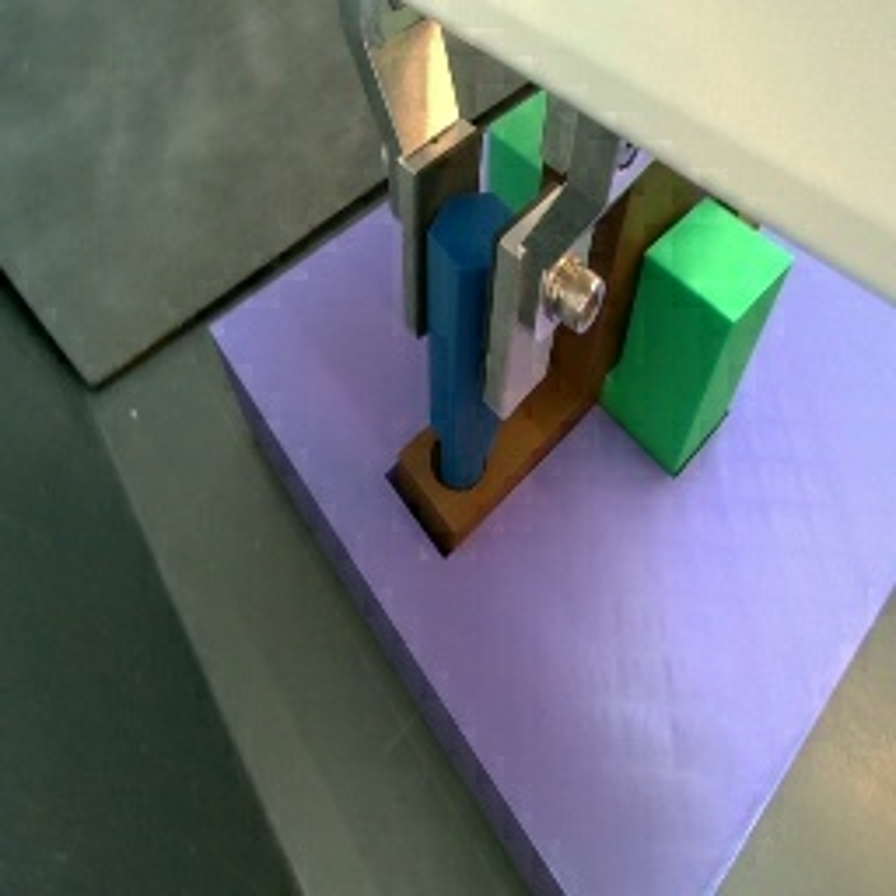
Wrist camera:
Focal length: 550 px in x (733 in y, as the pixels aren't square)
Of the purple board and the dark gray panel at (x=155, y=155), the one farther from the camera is the dark gray panel.
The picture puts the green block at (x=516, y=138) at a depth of 19 centimeters.
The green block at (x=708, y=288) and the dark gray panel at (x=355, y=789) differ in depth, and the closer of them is the green block.
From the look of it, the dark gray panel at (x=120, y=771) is 15 centimeters from the camera.
